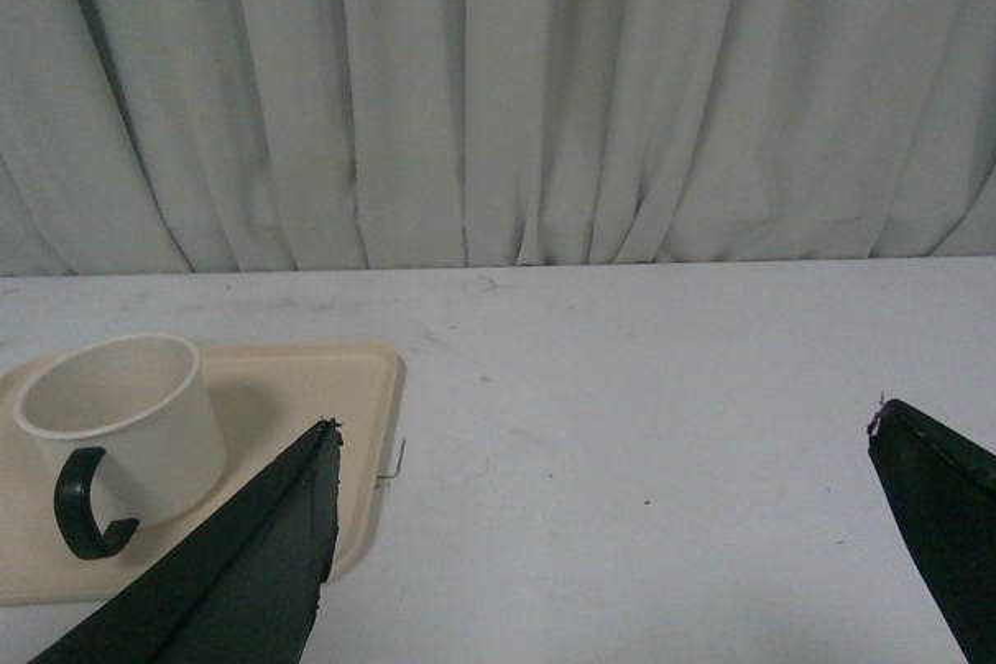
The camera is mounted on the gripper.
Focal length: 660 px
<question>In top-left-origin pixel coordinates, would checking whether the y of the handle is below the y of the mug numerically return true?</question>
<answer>no</answer>
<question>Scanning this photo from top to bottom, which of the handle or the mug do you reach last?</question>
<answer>the handle</answer>
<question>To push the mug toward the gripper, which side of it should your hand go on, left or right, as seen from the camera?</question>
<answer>left</answer>
